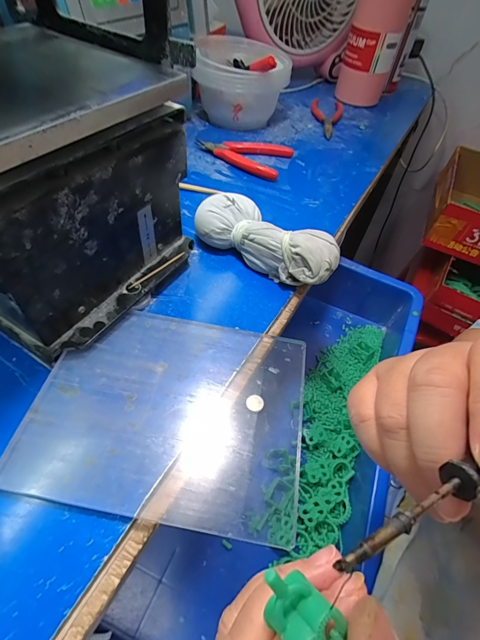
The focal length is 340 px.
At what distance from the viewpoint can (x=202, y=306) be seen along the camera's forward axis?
28.0 centimetres

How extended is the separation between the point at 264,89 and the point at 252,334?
35.8 cm

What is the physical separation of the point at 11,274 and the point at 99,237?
6.1cm

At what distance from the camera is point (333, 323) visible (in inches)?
17.92

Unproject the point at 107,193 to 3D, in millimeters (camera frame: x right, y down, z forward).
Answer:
(-81, -77, 206)

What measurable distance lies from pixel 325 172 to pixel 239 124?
0.142 m

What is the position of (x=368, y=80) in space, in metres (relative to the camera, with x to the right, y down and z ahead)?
(0.212, -0.396, 0.558)

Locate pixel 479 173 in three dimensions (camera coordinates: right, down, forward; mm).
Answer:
(525, -322, 740)

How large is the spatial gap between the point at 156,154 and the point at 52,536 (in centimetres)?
23.4

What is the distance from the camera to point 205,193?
380 millimetres

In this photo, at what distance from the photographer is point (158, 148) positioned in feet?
0.744

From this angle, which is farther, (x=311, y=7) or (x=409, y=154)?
(x=409, y=154)

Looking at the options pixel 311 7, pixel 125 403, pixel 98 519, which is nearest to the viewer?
pixel 98 519

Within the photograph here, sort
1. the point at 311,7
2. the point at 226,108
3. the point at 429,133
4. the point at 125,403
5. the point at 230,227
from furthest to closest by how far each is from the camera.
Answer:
the point at 429,133 → the point at 311,7 → the point at 226,108 → the point at 230,227 → the point at 125,403

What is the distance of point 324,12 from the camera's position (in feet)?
1.788

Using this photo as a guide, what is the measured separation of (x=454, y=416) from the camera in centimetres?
11.7

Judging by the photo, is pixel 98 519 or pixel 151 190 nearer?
pixel 98 519

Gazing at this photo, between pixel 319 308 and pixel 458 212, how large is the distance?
347 millimetres

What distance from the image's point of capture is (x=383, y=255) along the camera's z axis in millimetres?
1018

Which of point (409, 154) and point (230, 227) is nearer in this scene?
point (230, 227)

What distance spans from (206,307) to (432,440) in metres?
0.194

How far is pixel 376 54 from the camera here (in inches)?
20.07

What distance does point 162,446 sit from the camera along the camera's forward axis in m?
0.205
